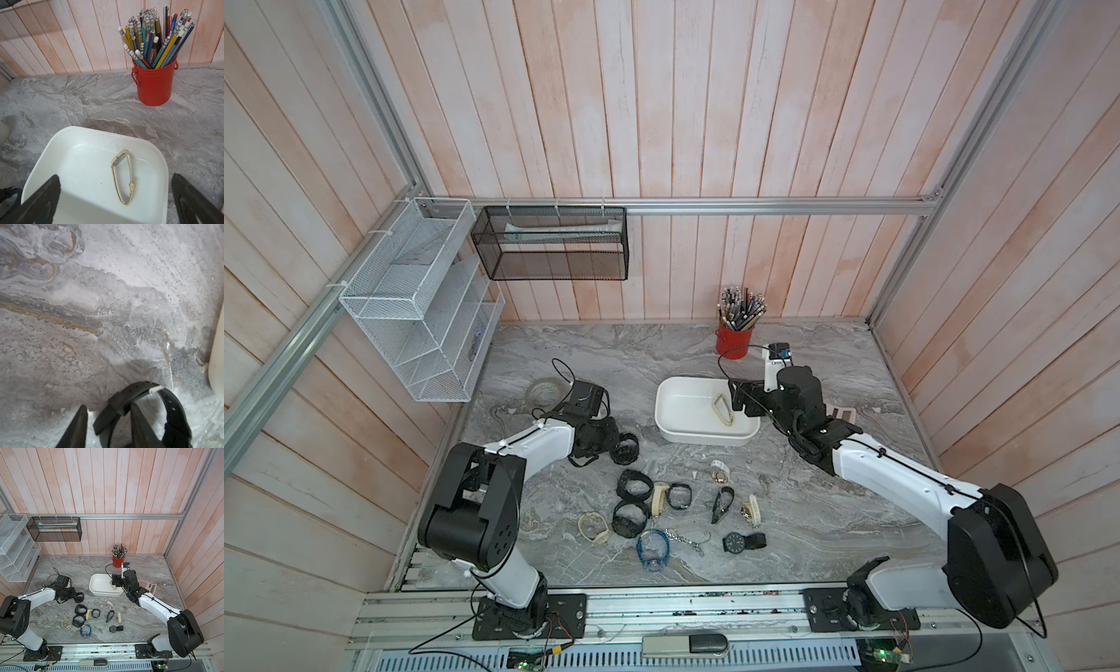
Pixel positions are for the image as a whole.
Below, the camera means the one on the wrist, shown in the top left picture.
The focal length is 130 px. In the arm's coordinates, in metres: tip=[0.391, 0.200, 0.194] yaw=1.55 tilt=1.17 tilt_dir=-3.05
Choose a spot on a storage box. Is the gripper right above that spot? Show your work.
Storage box: pixel (81, 133)
Where the gripper would land: (142, 205)
Error right in the image ≈ -0.124 m
Error up in the image ≈ 0.126 m
Image right, in the arm's axes = (cos(yaw), sin(yaw)) = (cos(1.55), sin(1.55)) = (0.021, 1.000)
Image up, in the arm's axes = (-sin(yaw), cos(yaw)) = (-1.000, 0.021)
Move = error right × image right + error up × image up = -0.124 × (0.021, 1.000) + 0.126 × (-1.000, 0.021) = (-0.129, -0.121) m
Goal = tip + move = (0.391, 0.200) + (-0.129, -0.121) = (0.262, 0.079) m
Length of the move = √((-0.129)² + (-0.121)²) = 0.177 m
Lined up (within 0.02 m)? 0.177 ≥ 0.02, so no
